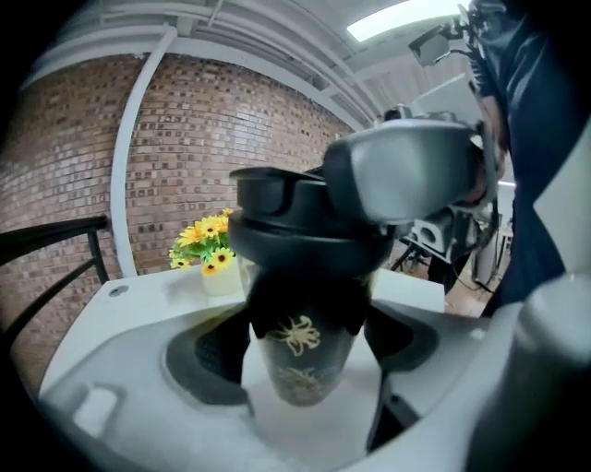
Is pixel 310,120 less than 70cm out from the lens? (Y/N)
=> N
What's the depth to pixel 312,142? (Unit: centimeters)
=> Estimated at 143.8cm.
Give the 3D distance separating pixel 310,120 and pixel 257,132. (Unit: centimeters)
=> About 76.2cm, straight-line.
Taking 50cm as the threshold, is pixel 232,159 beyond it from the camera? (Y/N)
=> Y
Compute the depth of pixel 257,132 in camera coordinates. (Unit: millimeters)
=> It's about 1024mm away.
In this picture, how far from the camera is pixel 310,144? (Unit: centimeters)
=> Approximately 142.7cm.
